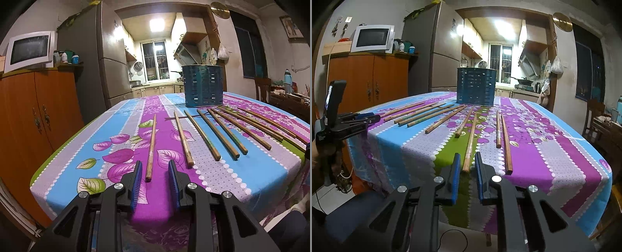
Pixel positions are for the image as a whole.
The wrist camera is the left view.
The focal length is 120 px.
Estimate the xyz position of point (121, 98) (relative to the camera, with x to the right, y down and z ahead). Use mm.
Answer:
(-310, -314, 1062)

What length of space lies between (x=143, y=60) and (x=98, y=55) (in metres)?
2.95

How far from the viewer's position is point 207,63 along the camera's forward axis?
1.72m

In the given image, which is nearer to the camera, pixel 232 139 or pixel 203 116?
pixel 232 139

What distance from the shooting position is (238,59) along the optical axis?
1.18 meters

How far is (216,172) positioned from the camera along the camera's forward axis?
4.37 inches

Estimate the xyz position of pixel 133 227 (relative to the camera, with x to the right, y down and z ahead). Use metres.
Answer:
(-0.017, 0.076, 0.072)

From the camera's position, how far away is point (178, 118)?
11.22 inches

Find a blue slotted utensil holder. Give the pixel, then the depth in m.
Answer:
(203, 86), 0.336 m

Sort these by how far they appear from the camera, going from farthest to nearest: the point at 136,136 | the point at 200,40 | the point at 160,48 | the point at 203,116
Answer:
the point at 160,48 > the point at 200,40 > the point at 203,116 > the point at 136,136

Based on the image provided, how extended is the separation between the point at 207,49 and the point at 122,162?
2.26 m

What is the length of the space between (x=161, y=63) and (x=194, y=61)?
1.56 meters

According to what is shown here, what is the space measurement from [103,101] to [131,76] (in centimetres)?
281.2

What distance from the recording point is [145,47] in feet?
9.90

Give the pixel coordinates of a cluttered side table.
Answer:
(290, 96)

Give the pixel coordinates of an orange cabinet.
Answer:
[39, 116]

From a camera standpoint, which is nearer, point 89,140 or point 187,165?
point 187,165

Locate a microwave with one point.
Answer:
(29, 50)

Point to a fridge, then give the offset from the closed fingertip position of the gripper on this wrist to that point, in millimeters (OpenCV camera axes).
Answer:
(110, 58), offset (-378, -672, 708)

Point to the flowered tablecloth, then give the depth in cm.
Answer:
(252, 174), 9.2 cm

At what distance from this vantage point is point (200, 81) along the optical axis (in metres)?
0.33

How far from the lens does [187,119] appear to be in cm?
27.0

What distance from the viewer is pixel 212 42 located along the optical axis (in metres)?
1.26
